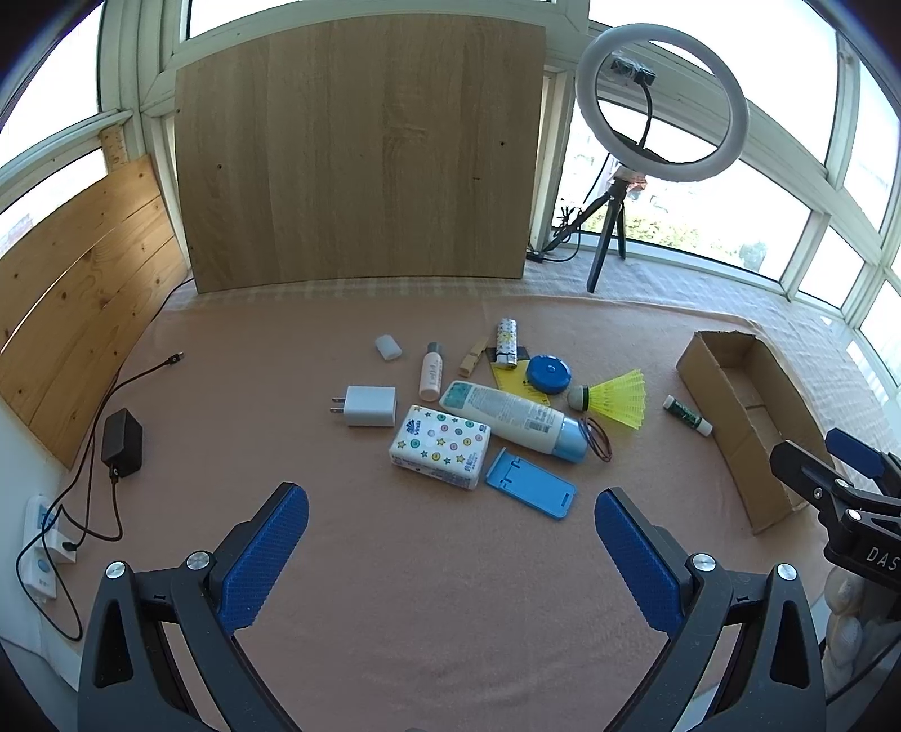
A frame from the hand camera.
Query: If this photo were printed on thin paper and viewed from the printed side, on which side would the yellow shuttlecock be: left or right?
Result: right
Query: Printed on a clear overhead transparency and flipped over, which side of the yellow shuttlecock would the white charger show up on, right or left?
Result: right
